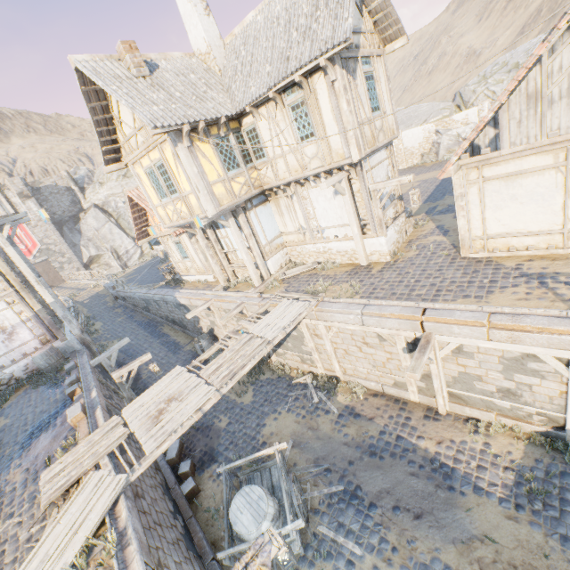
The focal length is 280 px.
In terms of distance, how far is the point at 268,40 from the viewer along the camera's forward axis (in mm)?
10023

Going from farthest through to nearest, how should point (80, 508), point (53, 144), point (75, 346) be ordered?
point (53, 144) > point (75, 346) > point (80, 508)

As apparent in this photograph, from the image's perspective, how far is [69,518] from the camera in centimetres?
585

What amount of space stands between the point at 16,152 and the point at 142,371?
92826mm

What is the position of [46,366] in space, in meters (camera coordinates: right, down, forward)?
(-11.04, 3.78, 13.21)

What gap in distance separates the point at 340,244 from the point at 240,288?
5.47 meters

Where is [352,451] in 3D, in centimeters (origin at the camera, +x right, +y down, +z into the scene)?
(202, 501, 855)

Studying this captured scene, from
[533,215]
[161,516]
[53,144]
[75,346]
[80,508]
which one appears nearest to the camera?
[80,508]

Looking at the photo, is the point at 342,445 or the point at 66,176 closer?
the point at 342,445

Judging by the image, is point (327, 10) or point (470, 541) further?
point (327, 10)

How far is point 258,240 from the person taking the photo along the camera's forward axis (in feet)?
43.1

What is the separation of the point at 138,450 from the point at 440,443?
959cm

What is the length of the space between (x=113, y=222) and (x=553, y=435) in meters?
53.5

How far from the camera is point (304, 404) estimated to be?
1075 centimetres

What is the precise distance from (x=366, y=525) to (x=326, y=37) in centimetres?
1286

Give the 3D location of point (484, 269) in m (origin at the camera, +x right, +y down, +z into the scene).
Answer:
(5.99, -0.47, 8.53)

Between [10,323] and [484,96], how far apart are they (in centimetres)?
3370

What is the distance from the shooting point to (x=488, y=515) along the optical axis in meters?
6.26

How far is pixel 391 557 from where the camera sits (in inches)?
245

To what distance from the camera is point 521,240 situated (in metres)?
8.34

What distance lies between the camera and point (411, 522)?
6.62 m

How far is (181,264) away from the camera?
18.6 m

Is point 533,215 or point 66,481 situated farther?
point 533,215
